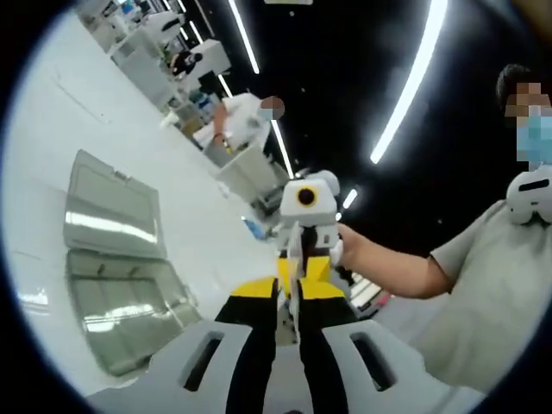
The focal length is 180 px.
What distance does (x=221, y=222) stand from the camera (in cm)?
71.3

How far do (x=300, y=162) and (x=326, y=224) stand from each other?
5.313m

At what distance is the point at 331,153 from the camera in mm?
4208

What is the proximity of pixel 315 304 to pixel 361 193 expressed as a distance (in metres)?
4.453

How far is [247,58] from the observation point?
376.5 cm

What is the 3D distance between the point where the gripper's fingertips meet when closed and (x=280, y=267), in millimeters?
46

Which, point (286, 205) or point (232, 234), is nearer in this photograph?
point (286, 205)

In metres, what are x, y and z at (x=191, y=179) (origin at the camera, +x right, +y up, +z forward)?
(-0.389, 0.087, 0.703)

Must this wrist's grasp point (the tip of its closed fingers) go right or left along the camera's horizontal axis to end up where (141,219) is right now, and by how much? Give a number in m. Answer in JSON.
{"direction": "left", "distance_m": 0.204}

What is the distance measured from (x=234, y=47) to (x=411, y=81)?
450.4cm

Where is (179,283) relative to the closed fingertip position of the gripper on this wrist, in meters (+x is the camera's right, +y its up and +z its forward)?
(-0.140, -0.064, 0.081)

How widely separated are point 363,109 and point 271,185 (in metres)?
2.102

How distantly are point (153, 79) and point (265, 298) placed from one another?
3.946 ft

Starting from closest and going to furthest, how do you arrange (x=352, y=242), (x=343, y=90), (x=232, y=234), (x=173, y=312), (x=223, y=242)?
(x=173, y=312) → (x=352, y=242) → (x=223, y=242) → (x=232, y=234) → (x=343, y=90)

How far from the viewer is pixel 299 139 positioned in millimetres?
4934

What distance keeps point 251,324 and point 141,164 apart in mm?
498

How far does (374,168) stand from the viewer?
329.0 cm

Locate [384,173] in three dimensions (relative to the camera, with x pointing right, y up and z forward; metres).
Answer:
(1.949, 0.516, 3.142)

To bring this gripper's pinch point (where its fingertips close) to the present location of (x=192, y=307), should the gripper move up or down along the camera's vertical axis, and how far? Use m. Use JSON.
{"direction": "down", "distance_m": 0.092}

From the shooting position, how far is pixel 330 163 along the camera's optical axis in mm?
4508

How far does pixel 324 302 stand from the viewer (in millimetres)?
76

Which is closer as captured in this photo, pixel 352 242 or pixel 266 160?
pixel 352 242

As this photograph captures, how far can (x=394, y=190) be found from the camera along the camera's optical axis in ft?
10.238

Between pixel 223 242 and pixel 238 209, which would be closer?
pixel 223 242

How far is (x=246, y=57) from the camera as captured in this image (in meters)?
3.741

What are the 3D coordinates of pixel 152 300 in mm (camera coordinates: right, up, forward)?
(-180, -137, 175)

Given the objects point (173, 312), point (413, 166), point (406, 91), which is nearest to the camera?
point (173, 312)
